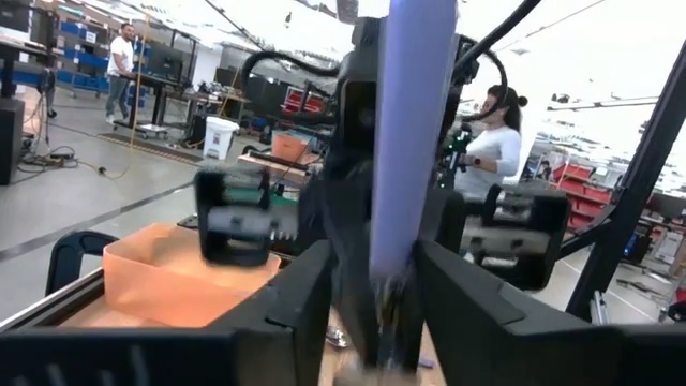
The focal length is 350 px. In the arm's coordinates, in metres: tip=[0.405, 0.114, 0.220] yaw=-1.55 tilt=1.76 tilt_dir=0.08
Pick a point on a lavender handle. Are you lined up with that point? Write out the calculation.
Lavender handle: pixel (399, 257)
Spot straight below the gripper: (367, 289)
Offset right in the image ≈ 0.006 m
Offset up in the image ≈ -0.003 m
Image right, in the arm's axes = (cos(yaw), sin(yaw)) = (cos(-1.55), sin(-1.55)) = (0.021, -1.000)
Image up, in the arm's axes = (-sin(yaw), cos(yaw)) = (1.000, 0.021)
Move = offset right · image right + offset up · image up = 0.006 · (0.021, -1.000) + (-0.003) · (1.000, 0.021) = (-0.003, -0.006) m
New position = tip + move = (0.405, 0.114) + (-0.003, -0.006) = (0.402, 0.108) m
Length of the move = √((-0.003)² + (-0.006)²) = 0.007 m
Lined up (within 0.02 m)? 0.007 < 0.02, so yes
